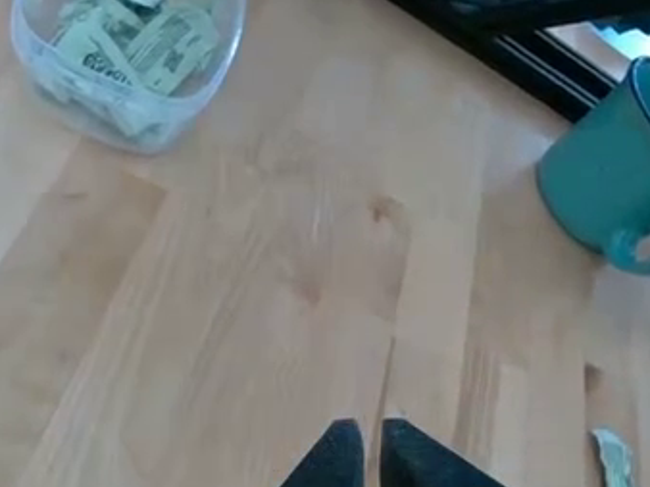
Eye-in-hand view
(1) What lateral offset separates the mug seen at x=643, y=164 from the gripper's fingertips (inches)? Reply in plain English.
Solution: Just about 8.1 inches right.
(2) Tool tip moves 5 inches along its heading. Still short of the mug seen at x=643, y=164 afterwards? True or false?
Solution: true
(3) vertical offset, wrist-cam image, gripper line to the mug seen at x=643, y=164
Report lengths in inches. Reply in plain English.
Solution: That's 0.8 inches up, gripper frame.
